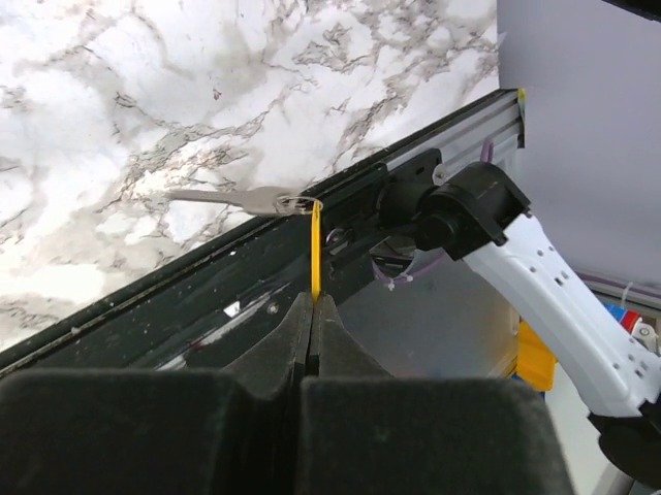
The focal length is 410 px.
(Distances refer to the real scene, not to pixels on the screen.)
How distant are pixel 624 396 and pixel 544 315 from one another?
0.091 m

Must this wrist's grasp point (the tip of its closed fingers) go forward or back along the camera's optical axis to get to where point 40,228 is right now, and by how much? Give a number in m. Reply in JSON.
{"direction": "forward", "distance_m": 0.118}

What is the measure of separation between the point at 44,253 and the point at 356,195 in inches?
11.17

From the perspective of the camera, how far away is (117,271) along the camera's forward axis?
0.306 m

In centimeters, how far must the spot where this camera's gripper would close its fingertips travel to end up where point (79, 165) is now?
22.1

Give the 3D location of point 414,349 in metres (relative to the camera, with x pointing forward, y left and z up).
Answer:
(0.598, -0.120, -0.143)

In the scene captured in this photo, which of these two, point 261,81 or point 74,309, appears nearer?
point 74,309

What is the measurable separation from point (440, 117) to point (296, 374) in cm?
49.0

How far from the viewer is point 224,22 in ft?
1.013

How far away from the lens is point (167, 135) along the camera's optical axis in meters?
0.304

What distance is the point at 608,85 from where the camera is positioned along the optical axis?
522 millimetres

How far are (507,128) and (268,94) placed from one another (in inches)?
16.63

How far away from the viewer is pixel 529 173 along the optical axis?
65.3 cm

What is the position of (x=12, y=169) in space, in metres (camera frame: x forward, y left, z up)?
(0.250, 0.200, 0.052)

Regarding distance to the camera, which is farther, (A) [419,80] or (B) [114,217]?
(A) [419,80]

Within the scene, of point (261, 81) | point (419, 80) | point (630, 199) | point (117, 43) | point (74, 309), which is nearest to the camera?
point (117, 43)

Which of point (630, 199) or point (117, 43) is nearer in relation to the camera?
point (117, 43)

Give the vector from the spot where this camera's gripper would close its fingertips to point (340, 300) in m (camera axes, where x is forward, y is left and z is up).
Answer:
(0.318, -0.014, -0.037)

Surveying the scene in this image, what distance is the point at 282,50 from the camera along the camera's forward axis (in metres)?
0.346

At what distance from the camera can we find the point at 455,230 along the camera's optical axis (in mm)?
366

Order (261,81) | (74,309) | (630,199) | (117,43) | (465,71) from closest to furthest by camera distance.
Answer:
(117,43), (74,309), (261,81), (465,71), (630,199)

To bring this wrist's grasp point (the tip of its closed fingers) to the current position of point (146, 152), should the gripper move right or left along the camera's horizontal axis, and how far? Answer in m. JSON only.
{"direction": "left", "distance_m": 0.132}

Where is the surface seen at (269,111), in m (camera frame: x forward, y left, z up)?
(0.353, 0.056, 0.123)

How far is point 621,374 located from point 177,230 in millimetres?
393

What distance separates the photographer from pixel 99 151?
27.7cm

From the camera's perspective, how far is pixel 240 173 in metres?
0.350

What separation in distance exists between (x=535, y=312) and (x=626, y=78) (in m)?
0.362
